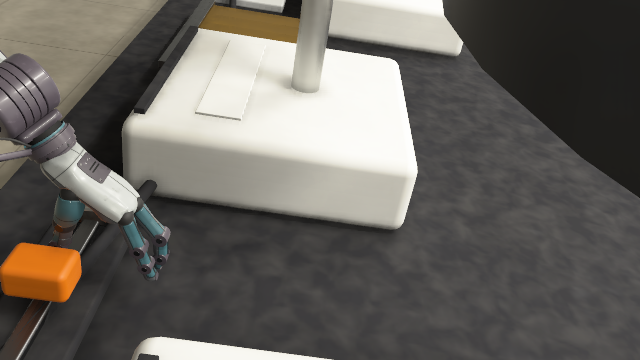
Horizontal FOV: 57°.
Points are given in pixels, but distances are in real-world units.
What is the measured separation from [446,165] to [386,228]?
0.33 meters

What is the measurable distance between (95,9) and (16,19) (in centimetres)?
54.8

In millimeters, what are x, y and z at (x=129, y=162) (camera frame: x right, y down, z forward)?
(-336, -31, 1051)

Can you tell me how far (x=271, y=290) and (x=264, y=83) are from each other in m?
0.47

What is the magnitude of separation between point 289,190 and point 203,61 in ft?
1.29

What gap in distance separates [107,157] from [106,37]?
2.95 metres

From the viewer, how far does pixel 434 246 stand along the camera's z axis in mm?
1105

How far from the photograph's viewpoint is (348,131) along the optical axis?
1106 millimetres

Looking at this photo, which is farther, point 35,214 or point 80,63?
point 80,63

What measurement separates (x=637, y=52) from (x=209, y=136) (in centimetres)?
97.4

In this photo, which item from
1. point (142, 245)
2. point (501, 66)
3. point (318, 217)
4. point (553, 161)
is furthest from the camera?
point (553, 161)

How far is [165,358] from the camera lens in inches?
23.68

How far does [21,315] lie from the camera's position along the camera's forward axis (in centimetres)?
79.5

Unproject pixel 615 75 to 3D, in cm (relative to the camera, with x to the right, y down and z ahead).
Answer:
(4.3, -1.5, 8.6)

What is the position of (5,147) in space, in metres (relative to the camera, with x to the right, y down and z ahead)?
(-1.399, -0.145, 2.648)

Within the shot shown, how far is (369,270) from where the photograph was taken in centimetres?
102.2

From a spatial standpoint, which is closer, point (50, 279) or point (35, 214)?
point (50, 279)

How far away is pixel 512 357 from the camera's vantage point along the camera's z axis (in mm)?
904

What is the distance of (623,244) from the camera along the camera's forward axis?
3.951ft

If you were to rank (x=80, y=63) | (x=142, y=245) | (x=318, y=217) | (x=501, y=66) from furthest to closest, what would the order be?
(x=80, y=63), (x=318, y=217), (x=142, y=245), (x=501, y=66)

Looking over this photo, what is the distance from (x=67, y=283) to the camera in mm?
769

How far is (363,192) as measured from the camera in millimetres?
1063

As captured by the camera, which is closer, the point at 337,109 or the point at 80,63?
the point at 337,109
